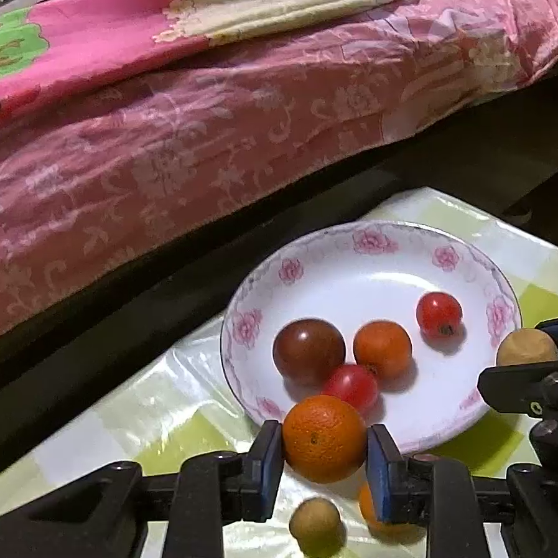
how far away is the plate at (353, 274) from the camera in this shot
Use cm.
33.3 cm
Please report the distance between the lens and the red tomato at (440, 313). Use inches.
10.8 in
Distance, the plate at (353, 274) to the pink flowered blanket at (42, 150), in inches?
9.2 in
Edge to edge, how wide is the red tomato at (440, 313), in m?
0.028 m
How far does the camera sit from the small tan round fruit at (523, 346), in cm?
16.5 cm
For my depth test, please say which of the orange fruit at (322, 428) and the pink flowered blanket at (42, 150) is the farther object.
the pink flowered blanket
